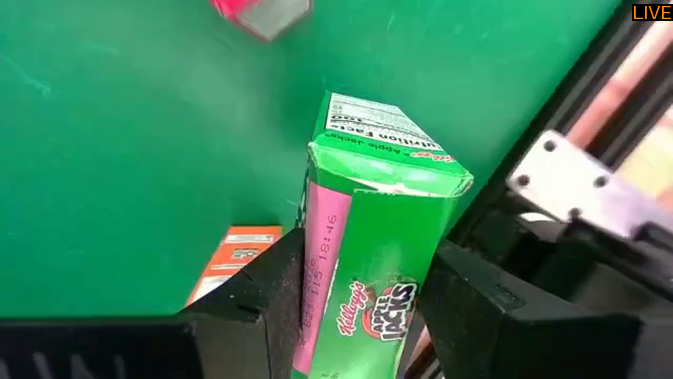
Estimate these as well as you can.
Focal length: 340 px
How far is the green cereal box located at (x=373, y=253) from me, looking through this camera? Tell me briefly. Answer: Close to 80 millimetres.
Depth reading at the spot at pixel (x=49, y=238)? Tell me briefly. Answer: Somewhere near 289 millimetres.
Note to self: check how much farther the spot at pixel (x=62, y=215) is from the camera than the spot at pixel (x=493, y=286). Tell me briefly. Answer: 215 millimetres farther.
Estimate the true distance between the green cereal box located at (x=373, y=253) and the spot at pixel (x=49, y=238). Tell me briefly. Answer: Approximately 329 millimetres.
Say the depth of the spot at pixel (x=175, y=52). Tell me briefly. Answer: Estimated at 247 millimetres.
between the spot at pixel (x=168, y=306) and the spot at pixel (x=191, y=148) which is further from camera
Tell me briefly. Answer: The spot at pixel (x=168, y=306) is further away.
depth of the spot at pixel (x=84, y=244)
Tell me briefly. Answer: 292 millimetres or so.
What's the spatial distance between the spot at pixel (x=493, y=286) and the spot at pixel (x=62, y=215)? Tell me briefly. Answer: Close to 337 millimetres.
